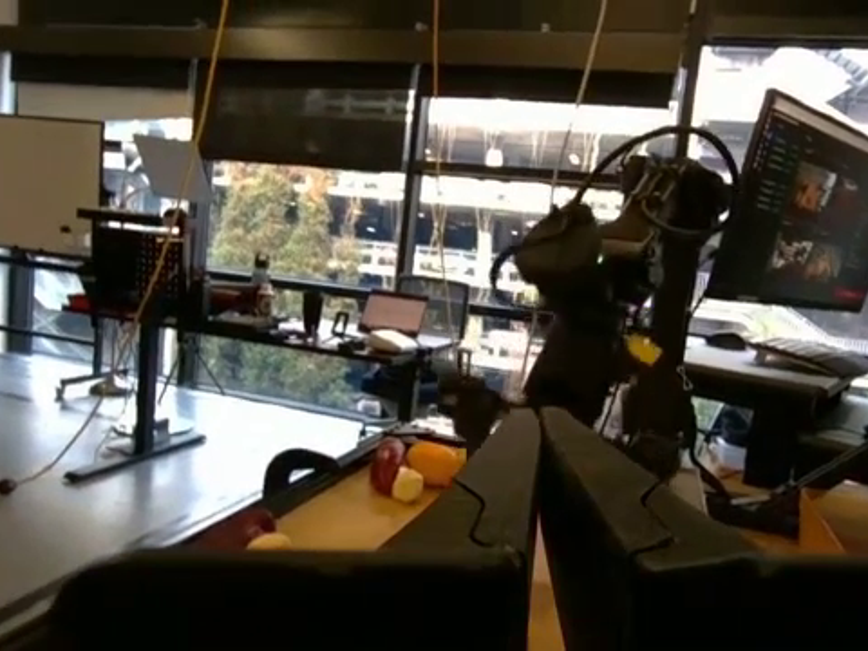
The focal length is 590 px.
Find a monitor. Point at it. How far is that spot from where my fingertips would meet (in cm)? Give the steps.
Where the fingertips would meet: pixel (540, 434), depth ≈ 11.0 cm
Monitor: pixel (807, 199), depth ≈ 106.8 cm
Forward = object depth - fingertip depth = 106.8 - 11.0 = 95.8 cm
Right of the fingertips ≈ 57.9 cm
Down from the fingertips ≈ -26.1 cm
Total distance = √(forward² + right² + down²) = √(95.8² + 57.9² + (-26.1)²) = 114.9 cm
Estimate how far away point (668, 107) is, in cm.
309.2
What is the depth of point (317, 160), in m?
3.481
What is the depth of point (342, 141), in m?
3.440
